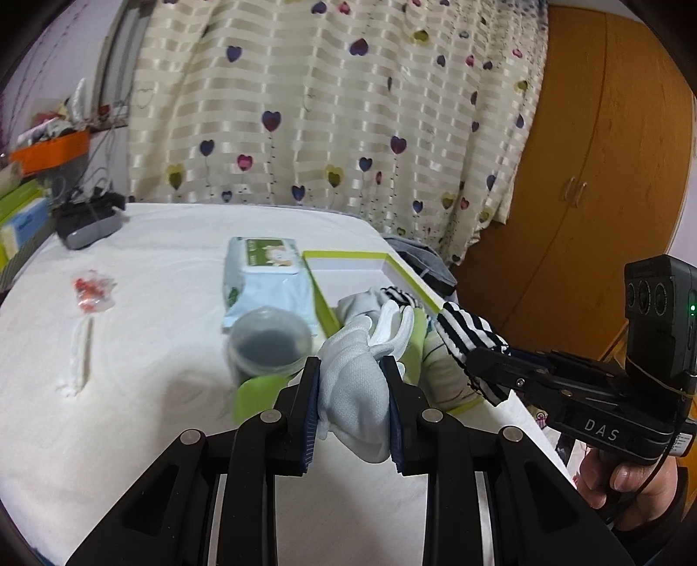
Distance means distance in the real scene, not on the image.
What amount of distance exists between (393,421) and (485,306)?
1.120 m

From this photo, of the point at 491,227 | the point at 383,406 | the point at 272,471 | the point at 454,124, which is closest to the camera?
the point at 272,471

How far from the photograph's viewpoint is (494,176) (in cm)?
83.4

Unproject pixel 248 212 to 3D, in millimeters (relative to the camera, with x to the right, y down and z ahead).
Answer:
(-211, -177, 526)

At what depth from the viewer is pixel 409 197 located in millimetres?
914

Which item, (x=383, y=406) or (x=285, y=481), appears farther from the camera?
(x=285, y=481)

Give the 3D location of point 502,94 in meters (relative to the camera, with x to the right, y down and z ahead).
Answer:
(0.564, -0.735, 0.652)

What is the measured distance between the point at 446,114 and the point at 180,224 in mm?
869

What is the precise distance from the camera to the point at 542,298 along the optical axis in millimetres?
792

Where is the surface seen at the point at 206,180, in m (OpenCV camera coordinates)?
(-0.383, -0.310, 0.608)

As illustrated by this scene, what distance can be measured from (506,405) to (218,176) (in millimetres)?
801

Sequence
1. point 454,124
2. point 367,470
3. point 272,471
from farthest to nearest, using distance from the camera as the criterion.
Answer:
1. point 454,124
2. point 367,470
3. point 272,471

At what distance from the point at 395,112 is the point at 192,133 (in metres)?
0.620

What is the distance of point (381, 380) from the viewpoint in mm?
92

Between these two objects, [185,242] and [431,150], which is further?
[431,150]

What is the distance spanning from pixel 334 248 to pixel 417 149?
574 mm

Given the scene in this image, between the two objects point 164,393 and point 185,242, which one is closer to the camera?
point 164,393

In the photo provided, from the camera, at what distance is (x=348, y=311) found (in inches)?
10.56

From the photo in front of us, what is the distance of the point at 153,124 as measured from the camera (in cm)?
41.5

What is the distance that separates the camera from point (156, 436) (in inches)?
6.14

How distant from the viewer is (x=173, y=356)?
22.4cm

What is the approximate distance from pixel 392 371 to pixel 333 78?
2.577ft

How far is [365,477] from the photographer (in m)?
0.184
